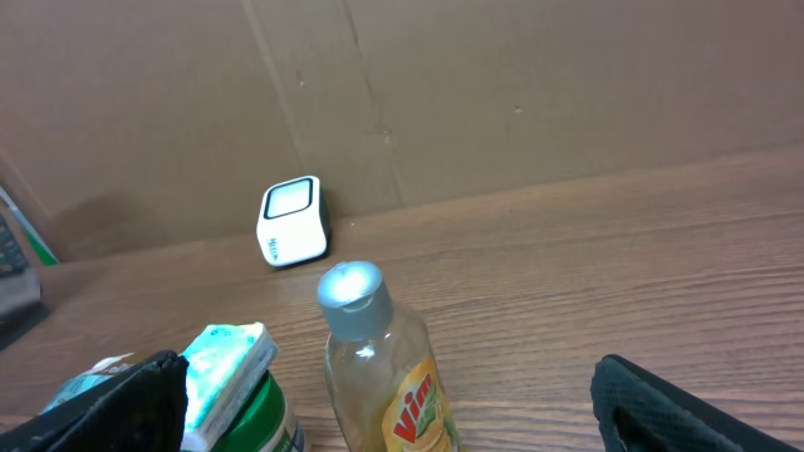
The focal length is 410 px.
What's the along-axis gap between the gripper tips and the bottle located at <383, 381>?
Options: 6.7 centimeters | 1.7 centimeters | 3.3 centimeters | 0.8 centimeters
6.7 centimeters
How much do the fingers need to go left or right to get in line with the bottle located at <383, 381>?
0.7 centimeters left
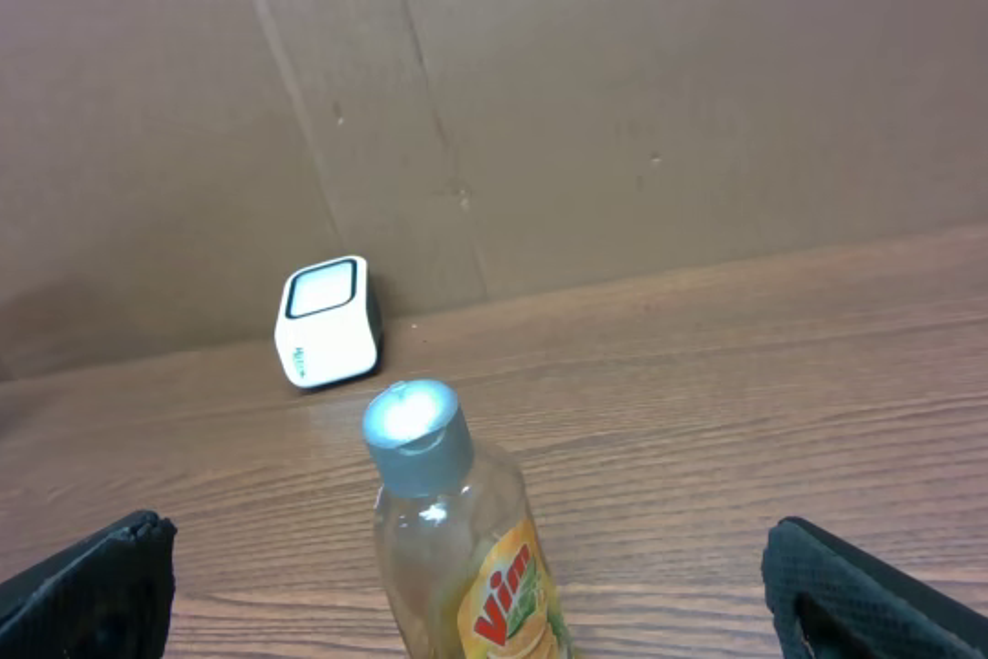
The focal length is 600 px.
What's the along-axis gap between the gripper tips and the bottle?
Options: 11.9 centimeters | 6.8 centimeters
6.8 centimeters
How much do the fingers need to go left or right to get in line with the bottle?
0.7 centimeters left
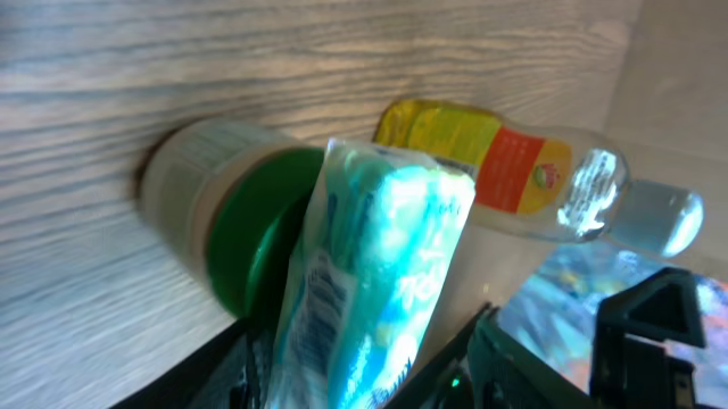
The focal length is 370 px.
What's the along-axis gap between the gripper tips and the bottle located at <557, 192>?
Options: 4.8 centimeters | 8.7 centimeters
8.7 centimeters
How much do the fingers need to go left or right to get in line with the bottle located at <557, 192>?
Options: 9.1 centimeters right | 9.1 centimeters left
9.1 centimeters right
